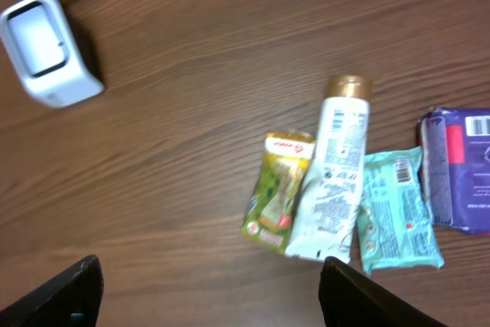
**Question:** Sideways distance, fingertips to the purple pack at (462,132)? I need it in m. A rough figure will do.
**Answer:** 0.24m to the right to line up with the purple pack.

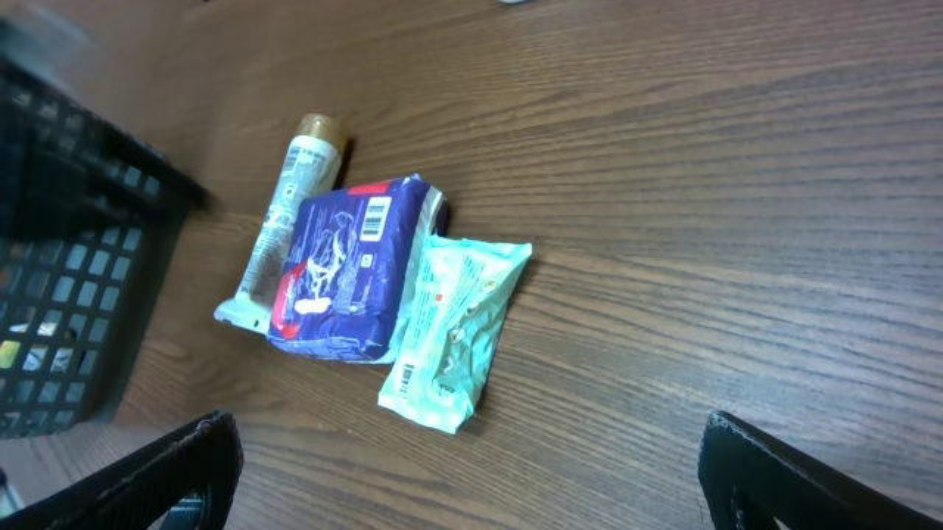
**Question:** Sideways distance, fingertips to the purple bag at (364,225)? I need it in m. A rough figure will do.
**Answer:** 0.07m to the left to line up with the purple bag.

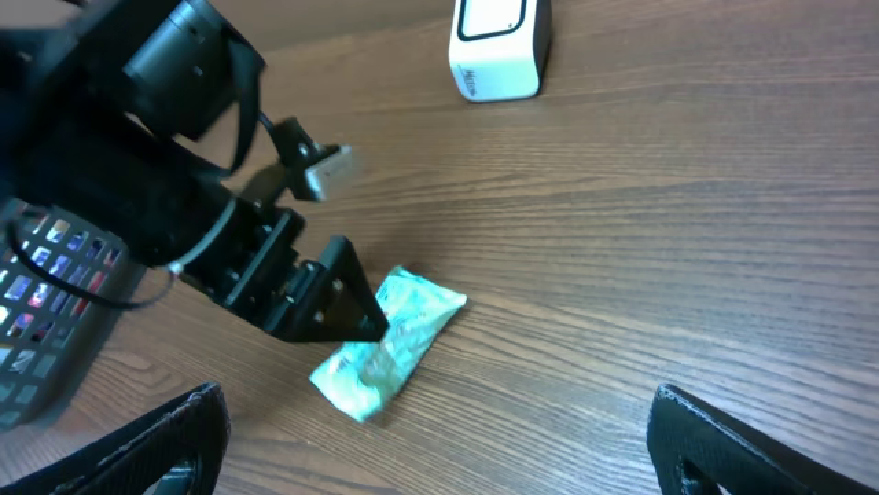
**Question:** Sideways distance, fingertips to the teal packet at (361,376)? I need it in m. A rough figure will do.
**Answer:** 0.06m to the left to line up with the teal packet.

